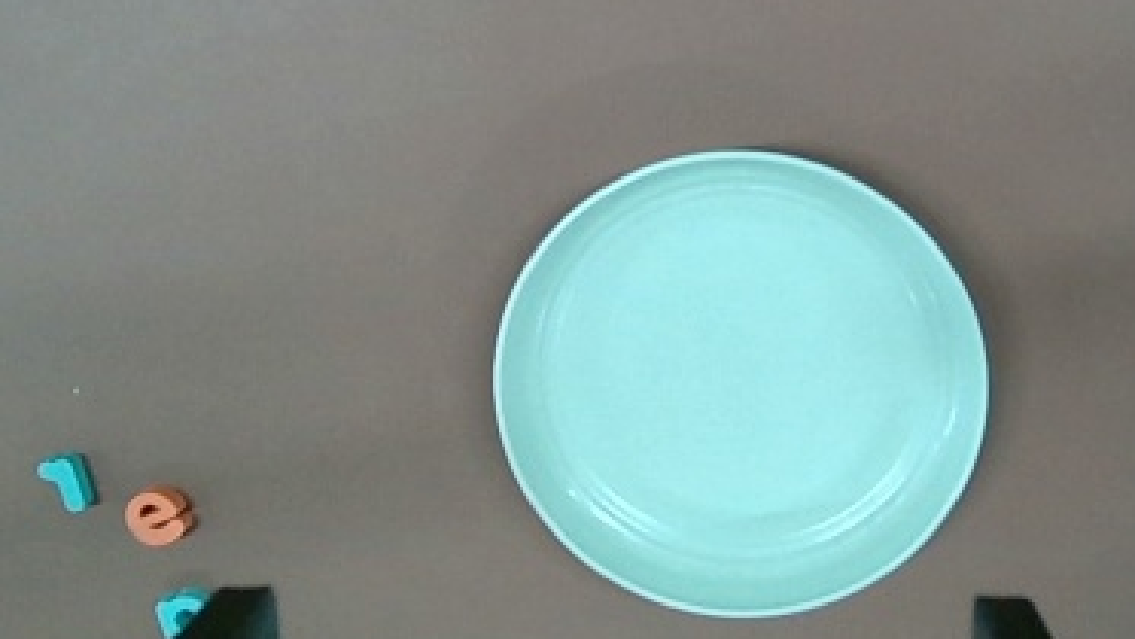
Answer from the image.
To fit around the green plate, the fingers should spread 19.7 cm.
